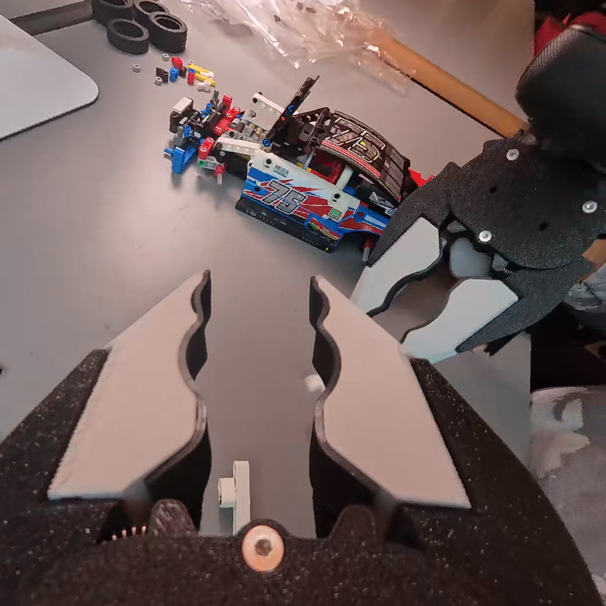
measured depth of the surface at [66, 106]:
12 inches.
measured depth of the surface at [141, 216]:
11 inches.
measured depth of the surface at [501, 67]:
31 inches.
